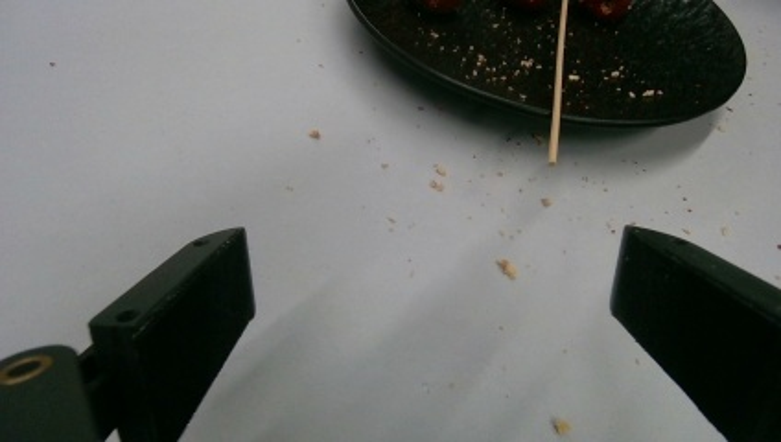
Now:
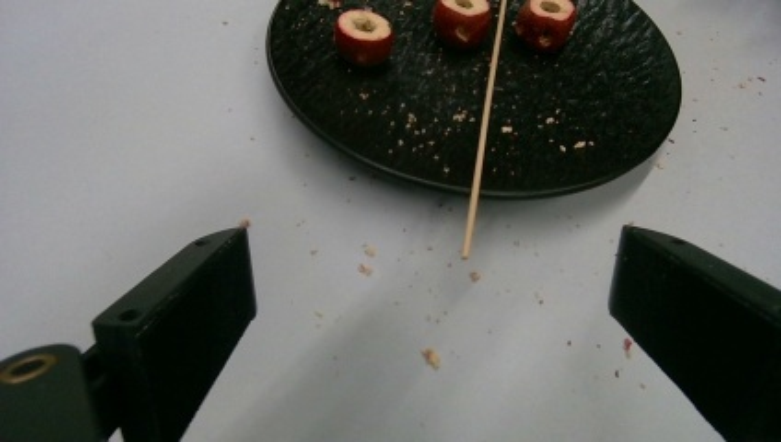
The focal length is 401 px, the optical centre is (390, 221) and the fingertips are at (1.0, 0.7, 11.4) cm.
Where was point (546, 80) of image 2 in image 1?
[607, 43]
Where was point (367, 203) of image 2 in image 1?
[436, 130]
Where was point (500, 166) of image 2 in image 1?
[573, 102]
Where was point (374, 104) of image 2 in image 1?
[445, 42]
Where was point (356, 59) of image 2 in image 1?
[428, 3]
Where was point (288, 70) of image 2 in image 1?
[364, 1]
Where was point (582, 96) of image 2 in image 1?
[645, 59]
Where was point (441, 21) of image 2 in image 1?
out of view
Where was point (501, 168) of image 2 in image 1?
[575, 103]
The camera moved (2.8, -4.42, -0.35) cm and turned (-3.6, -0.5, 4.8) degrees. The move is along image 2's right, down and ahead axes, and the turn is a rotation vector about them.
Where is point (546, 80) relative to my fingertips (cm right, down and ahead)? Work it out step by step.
In image 1: (607, 43)
Lens distortion: small
With the camera's turn undone = (607, 43) rotated by (3.6, 0.5, -4.8) degrees = (601, -8)
Parallax in y = -8 − 80 = -88 px
Pixels from centre = -8 − 221 = -229 px
Depth = (focal length × move down − pixels from centre × move ahead) ÷ parallax = (401 × (-4.42) − (-229) × (-0.35)) ÷ (-88) = (-1772.42 − 80.15) ÷ (-88) = -1852.57 ÷ (-88) = 21.1 cm
Right of the camera = (x − centre x) × depth ÷ focal length = (546 − 390) × 21.1 ÷ 401 = 8.2 cm
Down from the camera = (y − centre y) × depth ÷ focal length = (80 − 221) × 21.1 ÷ 401 = -7.4 cm
From the fingertips = (right, down, depth) − fingertips = (8.2, -7.4, 21.1) − (1.0, 0.7, 11.4) = (7.2, -8.1, 9.7) cm
Between the fingers? no
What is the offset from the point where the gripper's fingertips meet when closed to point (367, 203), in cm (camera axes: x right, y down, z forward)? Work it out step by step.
In image 1: (436, 130)
Lens distortion: small
With the camera's turn undone = (436, 130) rotated by (3.6, 0.5, -4.8) degrees = (431, 99)
Parallax in y = 99 − 203 = -104 px
Pixels from centre = 99 − 221 = -122 px
Depth = (focal length × move down − pixels from centre × move ahead) ÷ parallax = (401 × (-4.42) − (-122) × (-0.35)) ÷ (-104) = (-1772.42 − 42.7) ÷ (-104) = -1815.12 ÷ (-104) = 17.5 cm
Right of the camera = (x − centre x) × depth ÷ focal length = (367 − 390) × 17.5 ÷ 401 = -1.0 cm
Down from the camera = (y − centre y) × depth ÷ focal length = (203 − 221) × 17.5 ÷ 401 = -0.8 cm
From the fingertips = (right, down, depth) − fingertips = (-1.0, -0.8, 17.5) − (1.0, 0.7, 11.4) = (-2.0, -1.5, 6.1) cm
Between the fingers? no
